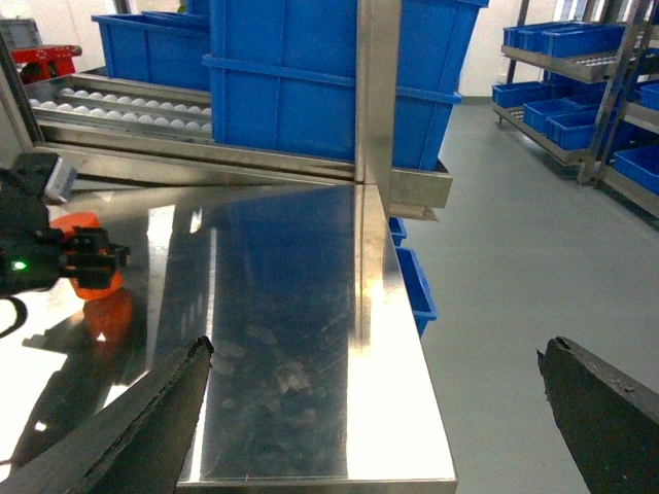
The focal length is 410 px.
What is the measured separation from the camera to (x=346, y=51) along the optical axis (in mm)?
737

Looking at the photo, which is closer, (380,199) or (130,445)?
(130,445)

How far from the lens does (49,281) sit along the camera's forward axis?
385mm

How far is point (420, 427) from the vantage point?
0.321m

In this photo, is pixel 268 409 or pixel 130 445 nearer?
pixel 130 445

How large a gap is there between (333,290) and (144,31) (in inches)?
41.38

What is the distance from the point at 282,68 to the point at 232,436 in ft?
2.118

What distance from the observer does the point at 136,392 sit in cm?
8.1

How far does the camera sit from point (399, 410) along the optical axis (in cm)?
33.4

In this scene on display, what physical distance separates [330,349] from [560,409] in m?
0.314

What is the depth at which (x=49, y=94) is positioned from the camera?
1045mm

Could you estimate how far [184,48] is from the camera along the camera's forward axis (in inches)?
45.26

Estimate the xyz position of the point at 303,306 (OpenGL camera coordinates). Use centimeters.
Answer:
(-3.6, -5.5, -45.4)

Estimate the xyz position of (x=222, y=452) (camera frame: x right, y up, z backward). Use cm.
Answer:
(-8.3, -14.3, -30.1)

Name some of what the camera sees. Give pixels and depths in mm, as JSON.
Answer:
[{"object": "steel table", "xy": [299, 349], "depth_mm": 396}]

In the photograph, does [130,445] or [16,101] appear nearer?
[130,445]

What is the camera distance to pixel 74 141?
0.772 m

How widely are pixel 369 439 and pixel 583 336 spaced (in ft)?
5.148
